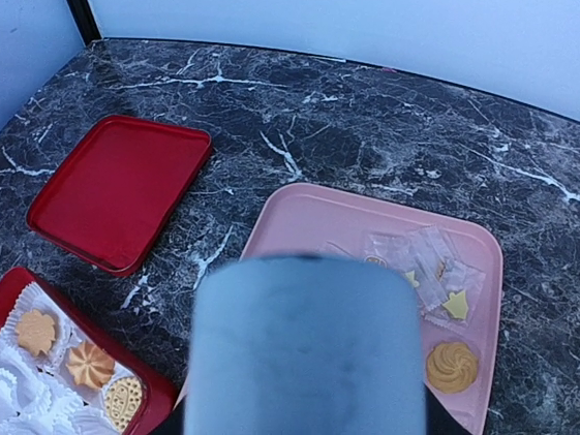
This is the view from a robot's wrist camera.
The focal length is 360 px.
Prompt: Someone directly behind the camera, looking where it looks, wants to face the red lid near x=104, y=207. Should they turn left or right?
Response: left

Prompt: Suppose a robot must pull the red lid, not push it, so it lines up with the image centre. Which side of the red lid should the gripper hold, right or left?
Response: right

